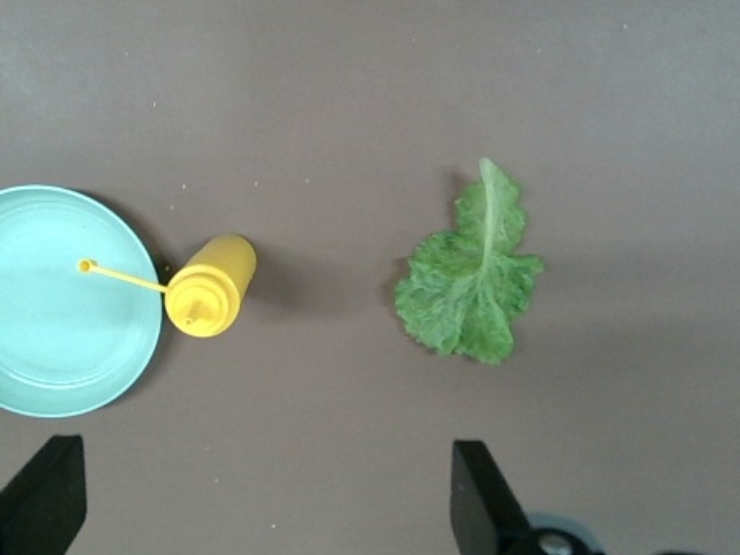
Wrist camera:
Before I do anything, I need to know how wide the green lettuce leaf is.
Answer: 10.2 cm
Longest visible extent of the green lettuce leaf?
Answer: 15.8 cm
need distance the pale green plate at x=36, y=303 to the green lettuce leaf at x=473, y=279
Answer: 37.2 cm
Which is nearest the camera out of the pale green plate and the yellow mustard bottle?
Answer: the yellow mustard bottle
